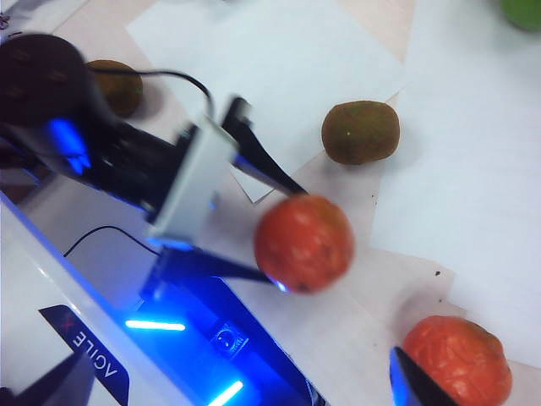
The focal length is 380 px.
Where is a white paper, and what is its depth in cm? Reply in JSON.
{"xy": [297, 58], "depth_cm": 43.1}
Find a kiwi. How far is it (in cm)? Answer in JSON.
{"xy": [359, 130], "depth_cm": 34.5}
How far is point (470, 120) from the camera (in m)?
0.374
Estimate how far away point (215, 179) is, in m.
0.210
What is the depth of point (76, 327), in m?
0.411
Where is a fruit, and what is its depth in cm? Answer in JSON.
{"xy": [305, 241], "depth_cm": 26.6}
